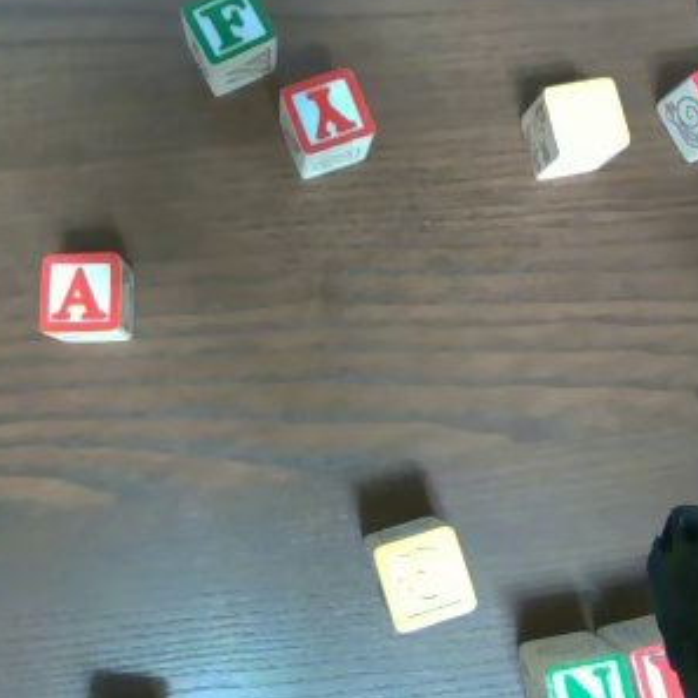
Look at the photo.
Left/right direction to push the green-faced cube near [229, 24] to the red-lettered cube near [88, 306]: left.
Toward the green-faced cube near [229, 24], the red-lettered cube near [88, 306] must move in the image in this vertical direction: up.
